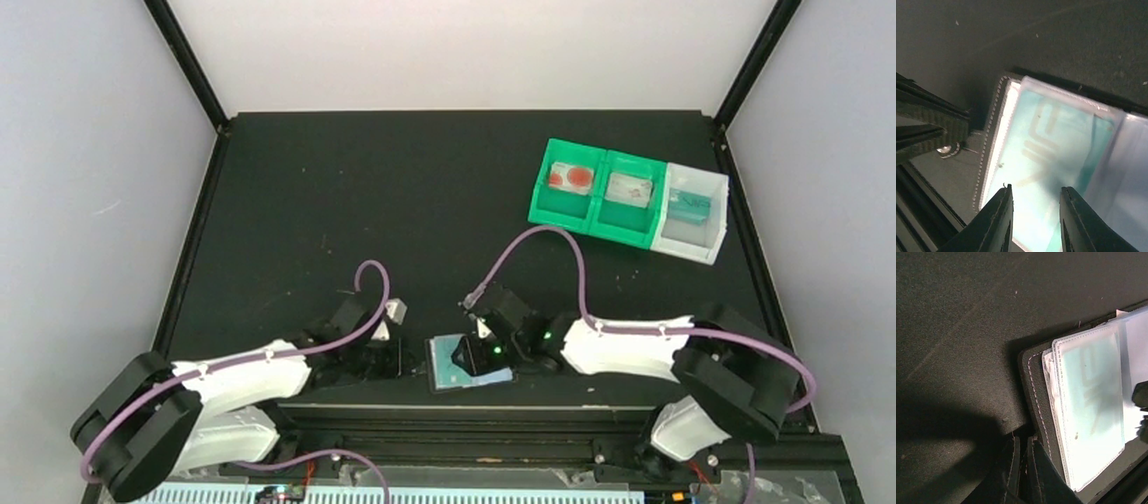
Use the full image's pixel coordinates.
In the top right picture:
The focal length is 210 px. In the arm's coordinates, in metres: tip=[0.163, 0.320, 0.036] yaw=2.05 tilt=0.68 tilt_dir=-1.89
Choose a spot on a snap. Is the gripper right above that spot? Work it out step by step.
Snap: pixel (948, 151)
Spot straight below the gripper: (1051, 189)
Offset right in the picture ≈ -0.096 m
Offset up in the picture ≈ 0.015 m
Picture right, in the arm's axes = (cos(yaw), sin(yaw)) = (cos(2.05), sin(2.05)) = (-0.461, 0.887)
Picture up, in the arm's axes = (-sin(yaw), cos(yaw)) = (-0.887, -0.461)
Move = offset right × picture right + offset up × picture up = -0.096 × (-0.461, 0.887) + 0.015 × (-0.887, -0.461) = (0.031, -0.092) m
New position = tip + move = (0.163, 0.320) + (0.031, -0.092) = (0.194, 0.228) m
Length of the move = √(0.031² + (-0.092)²) = 0.097 m
Lined up (within 0.02 m)? 0.097 ≥ 0.02, so no
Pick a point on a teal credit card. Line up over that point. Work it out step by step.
Teal credit card: pixel (1043, 141)
Spot straight below the gripper: (1051, 189)
Offset right in the picture ≈ -0.005 m
Offset up in the picture ≈ 0.026 m
Picture right, in the arm's axes = (cos(yaw), sin(yaw)) = (cos(2.05), sin(2.05)) = (-0.461, 0.887)
Picture up, in the arm's axes = (-sin(yaw), cos(yaw)) = (-0.887, -0.461)
Move = offset right × picture right + offset up × picture up = -0.005 × (-0.461, 0.887) + 0.026 × (-0.887, -0.461) = (-0.021, -0.016) m
New position = tip + move = (0.163, 0.320) + (-0.021, -0.016) = (0.142, 0.304) m
Length of the move = √((-0.021)² + (-0.016)²) = 0.026 m
Already lined up (within 0.02 m)? 0.026 ≥ 0.02, so no
